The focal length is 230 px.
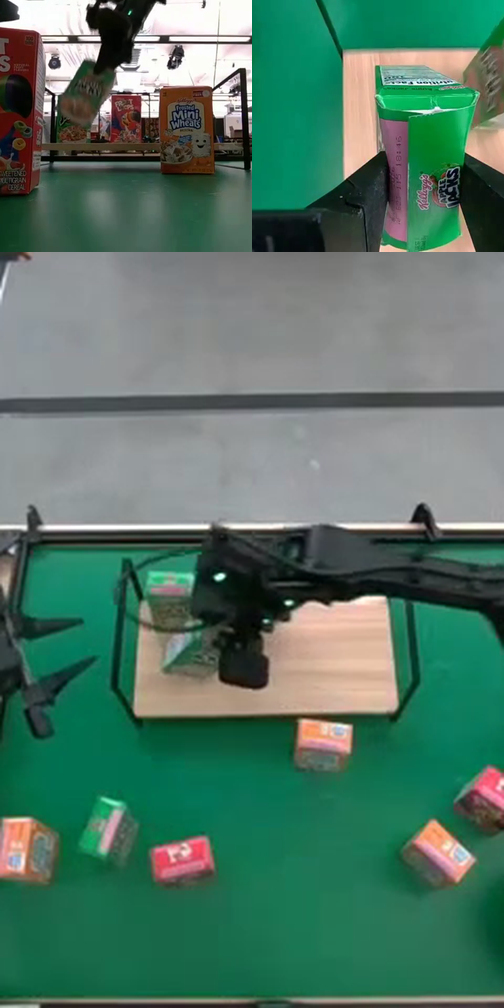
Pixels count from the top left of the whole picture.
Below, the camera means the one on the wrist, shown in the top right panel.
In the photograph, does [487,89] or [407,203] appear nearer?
[407,203]

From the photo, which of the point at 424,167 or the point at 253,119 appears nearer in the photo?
the point at 424,167

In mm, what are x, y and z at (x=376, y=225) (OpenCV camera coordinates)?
(0, 32, 75)

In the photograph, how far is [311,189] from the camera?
0.293 m

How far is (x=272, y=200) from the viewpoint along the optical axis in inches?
11.56

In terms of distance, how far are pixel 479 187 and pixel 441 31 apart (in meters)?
0.299

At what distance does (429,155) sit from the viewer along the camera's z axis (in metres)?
0.082

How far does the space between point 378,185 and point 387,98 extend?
0.099 ft

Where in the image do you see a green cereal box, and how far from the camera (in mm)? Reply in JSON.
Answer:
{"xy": [424, 157], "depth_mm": 82}

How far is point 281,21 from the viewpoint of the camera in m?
0.334

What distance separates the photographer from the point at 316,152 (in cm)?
30.1

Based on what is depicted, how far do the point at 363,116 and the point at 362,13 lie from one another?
6.58 inches

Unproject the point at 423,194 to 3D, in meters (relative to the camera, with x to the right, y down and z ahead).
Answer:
(0.018, 0.026, 0.086)

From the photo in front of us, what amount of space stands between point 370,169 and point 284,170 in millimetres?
245

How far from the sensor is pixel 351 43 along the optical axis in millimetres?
325

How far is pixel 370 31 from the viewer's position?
32.6 cm

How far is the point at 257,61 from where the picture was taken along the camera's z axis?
325mm

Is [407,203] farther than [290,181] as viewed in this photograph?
No
